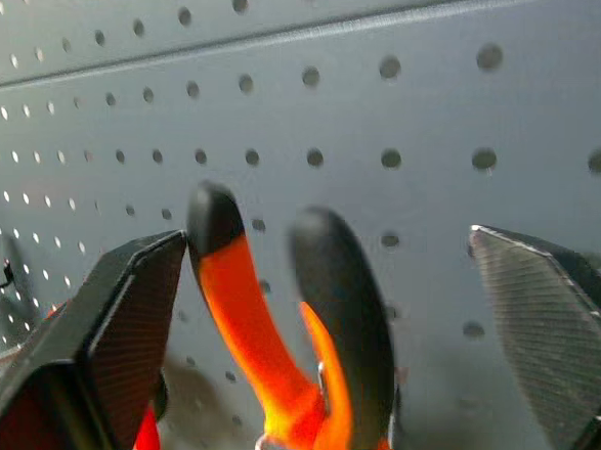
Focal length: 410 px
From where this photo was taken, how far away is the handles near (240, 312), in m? 0.099
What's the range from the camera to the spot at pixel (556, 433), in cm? 7.2
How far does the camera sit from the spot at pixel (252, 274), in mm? 99
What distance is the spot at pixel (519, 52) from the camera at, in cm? 11.2
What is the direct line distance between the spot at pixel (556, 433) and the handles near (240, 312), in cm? 6.7
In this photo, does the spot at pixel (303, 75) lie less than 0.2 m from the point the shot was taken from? yes
